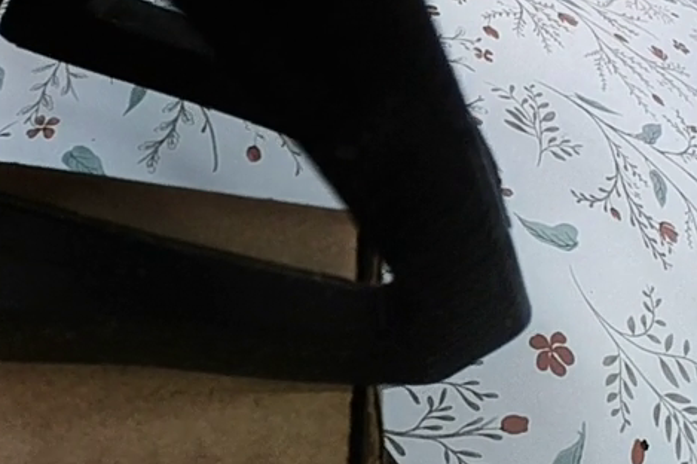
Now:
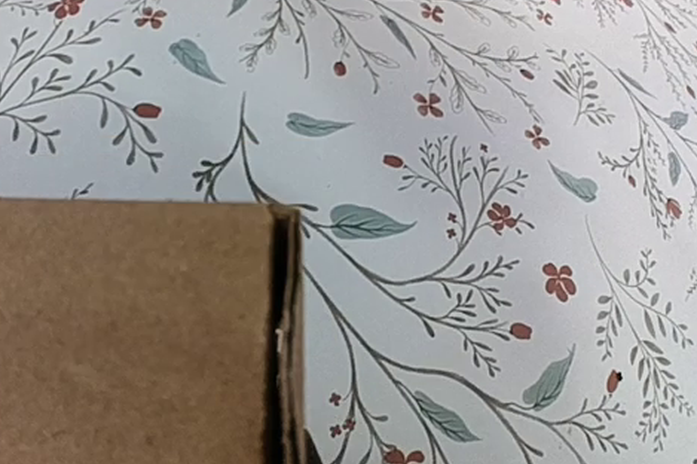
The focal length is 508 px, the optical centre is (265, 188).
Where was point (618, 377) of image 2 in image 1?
[644, 445]
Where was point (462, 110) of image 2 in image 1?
hidden
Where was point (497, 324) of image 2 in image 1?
[483, 424]
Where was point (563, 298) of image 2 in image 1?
[561, 371]
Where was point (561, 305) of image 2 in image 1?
[559, 381]
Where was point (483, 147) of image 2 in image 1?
hidden
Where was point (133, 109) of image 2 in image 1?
hidden
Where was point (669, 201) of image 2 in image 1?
[662, 225]
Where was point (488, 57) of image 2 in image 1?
hidden
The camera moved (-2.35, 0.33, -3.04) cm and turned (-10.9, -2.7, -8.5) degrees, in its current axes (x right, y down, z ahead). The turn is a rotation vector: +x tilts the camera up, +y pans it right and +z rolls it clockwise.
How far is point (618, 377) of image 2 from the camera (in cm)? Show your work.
In image 1: (644, 445)
Lens distortion: too large to triangulate
Depth: about 15.9 cm
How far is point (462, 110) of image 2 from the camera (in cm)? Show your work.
In image 1: hidden, so can't triangulate
Depth: about 21.2 cm
